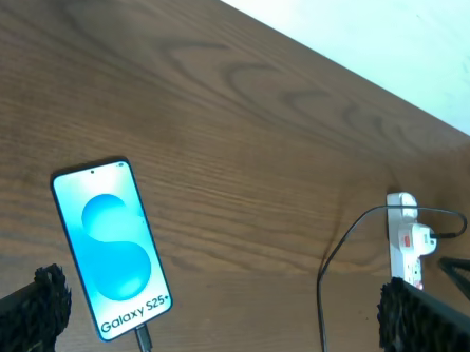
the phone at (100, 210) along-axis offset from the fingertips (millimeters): 202
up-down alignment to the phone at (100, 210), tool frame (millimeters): 94 down
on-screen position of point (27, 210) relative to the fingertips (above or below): above
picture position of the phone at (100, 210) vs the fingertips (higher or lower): higher
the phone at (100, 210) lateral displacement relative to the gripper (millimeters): 115 left
